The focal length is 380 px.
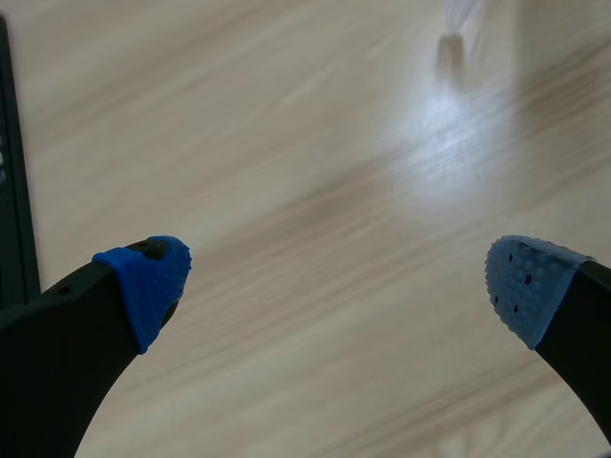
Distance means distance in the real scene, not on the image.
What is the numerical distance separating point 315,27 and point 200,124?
4.71 inches

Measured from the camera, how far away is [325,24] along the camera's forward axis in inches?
11.63

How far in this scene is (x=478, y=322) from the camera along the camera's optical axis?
8.32 inches

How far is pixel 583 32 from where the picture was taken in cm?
24.8

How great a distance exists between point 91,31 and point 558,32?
39.0 centimetres

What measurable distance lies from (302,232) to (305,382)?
9.3 centimetres

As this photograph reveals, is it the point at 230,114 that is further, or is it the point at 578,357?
the point at 230,114

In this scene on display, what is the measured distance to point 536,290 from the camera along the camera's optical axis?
8.8cm

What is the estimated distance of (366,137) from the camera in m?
0.26

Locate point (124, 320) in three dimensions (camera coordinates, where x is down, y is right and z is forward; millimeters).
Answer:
(20, -43, 87)

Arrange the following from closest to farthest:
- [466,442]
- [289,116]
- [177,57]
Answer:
[466,442] → [289,116] → [177,57]

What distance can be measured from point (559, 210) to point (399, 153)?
0.333 feet

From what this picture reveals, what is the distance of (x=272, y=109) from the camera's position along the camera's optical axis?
28.2 centimetres

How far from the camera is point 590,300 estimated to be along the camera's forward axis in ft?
0.25

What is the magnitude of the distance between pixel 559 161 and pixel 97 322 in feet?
0.84

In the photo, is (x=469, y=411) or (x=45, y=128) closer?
(x=469, y=411)

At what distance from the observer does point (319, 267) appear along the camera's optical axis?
0.787 feet

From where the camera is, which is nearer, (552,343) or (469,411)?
(552,343)

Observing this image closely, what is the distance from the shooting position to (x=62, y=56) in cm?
34.7

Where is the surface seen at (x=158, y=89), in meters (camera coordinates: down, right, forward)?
(-0.123, -0.125, 0.311)

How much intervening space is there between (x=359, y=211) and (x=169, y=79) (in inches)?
7.86

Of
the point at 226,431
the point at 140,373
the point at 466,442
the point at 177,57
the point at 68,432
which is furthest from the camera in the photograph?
the point at 177,57

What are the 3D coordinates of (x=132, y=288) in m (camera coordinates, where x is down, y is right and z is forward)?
(0.012, -0.041, 0.087)
